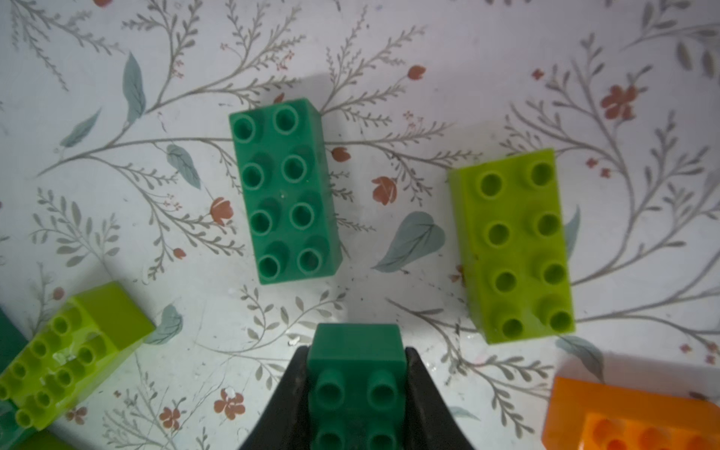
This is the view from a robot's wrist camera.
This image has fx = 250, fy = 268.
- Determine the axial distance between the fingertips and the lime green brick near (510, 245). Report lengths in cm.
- roughly 1.4 cm
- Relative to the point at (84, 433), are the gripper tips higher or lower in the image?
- higher
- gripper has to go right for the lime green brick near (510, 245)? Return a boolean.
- true
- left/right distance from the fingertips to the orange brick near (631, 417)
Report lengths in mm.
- right by 103 mm
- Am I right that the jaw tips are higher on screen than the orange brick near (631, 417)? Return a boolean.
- true
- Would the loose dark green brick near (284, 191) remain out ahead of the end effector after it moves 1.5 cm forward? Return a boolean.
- true
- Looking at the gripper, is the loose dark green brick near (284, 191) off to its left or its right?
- left
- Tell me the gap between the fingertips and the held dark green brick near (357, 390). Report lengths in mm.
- roughly 16 mm
